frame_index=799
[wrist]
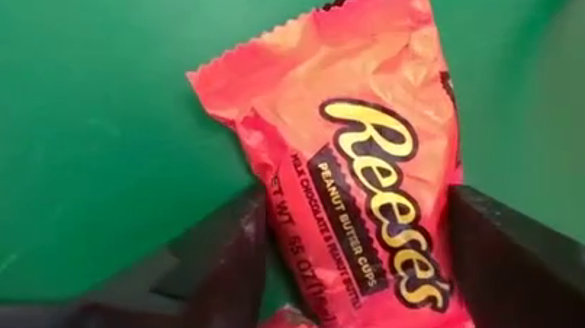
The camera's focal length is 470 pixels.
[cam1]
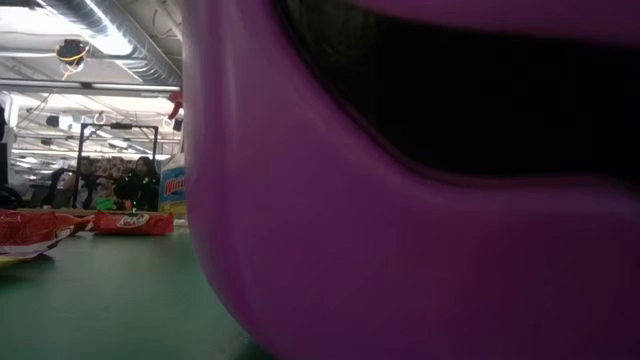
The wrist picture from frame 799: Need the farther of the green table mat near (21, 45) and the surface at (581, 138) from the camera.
My answer is the surface at (581, 138).

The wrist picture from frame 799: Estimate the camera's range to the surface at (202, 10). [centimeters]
That's 10.2 centimetres.

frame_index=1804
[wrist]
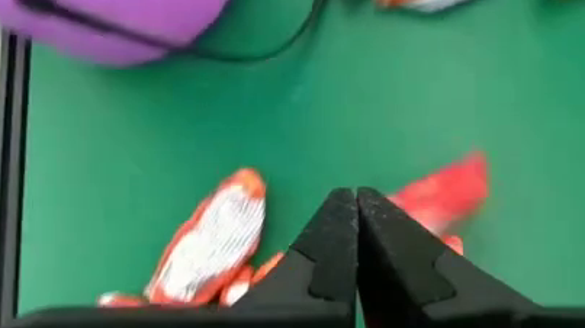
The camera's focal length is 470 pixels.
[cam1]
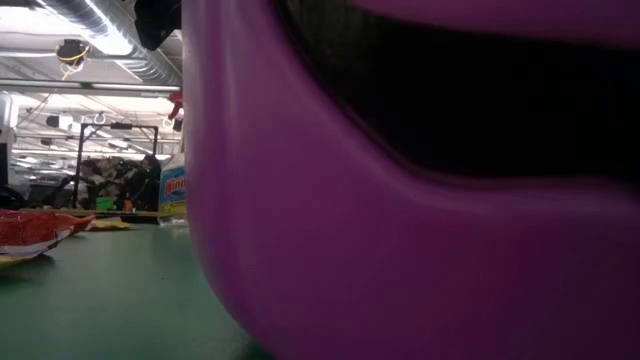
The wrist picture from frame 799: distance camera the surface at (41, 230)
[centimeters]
Somewhere near 9.7 centimetres.

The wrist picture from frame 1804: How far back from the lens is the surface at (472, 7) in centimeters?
That's 26.7 centimetres.

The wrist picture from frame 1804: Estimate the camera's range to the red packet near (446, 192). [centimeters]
It's roughly 22.5 centimetres from the lens.

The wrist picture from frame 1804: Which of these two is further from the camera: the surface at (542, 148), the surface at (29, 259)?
The surface at (29, 259), by depth.

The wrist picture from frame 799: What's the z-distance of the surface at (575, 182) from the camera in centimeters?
Maybe 12.5 centimetres.

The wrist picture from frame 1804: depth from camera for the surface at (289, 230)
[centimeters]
Estimated at 26.0 centimetres.

